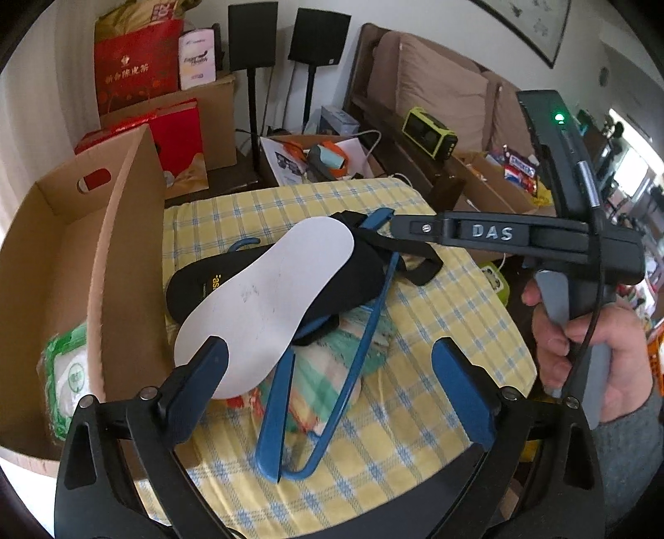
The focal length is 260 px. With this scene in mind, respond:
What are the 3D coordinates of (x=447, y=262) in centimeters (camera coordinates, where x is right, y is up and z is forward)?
(15.9, 0.6, 32.1)

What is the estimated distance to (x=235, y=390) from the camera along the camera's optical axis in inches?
7.06

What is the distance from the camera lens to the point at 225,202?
32.5 cm

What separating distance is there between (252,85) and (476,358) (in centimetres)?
90.1

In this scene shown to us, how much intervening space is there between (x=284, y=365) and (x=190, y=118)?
1.781 feet

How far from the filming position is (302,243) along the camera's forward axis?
26.1cm

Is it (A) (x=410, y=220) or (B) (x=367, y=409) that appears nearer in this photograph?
(A) (x=410, y=220)

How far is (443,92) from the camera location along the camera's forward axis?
29.27 inches

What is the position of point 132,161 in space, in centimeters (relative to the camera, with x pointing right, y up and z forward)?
(-20.0, 10.7, 18.5)

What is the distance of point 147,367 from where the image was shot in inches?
5.41

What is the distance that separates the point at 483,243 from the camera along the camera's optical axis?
10.9 cm

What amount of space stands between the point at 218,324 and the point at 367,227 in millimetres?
201

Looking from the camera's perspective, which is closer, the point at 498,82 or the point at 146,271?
the point at 146,271

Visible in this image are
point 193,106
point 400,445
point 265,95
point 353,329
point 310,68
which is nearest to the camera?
point 400,445

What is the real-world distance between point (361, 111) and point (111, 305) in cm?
102.7

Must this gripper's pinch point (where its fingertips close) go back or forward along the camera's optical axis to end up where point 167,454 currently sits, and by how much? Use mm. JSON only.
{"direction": "back", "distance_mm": 90}

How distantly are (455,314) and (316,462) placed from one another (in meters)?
0.22

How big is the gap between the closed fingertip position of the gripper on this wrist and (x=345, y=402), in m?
0.09

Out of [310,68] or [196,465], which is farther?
[310,68]

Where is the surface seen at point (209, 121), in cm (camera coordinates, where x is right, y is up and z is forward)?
(-31.2, 37.7, 53.1)

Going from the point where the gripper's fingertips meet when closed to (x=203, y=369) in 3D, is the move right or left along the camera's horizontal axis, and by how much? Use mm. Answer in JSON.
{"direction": "left", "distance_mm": 47}

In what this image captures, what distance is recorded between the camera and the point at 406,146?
24.19 inches

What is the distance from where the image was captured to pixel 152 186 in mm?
249

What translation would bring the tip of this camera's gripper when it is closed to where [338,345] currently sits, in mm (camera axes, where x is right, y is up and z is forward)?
(9, -38, 98)

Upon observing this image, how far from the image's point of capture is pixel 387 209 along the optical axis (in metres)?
0.34

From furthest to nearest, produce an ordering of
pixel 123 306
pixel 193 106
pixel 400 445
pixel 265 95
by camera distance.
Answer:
pixel 265 95 → pixel 193 106 → pixel 400 445 → pixel 123 306

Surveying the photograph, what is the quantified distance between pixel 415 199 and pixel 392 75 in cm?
71.5
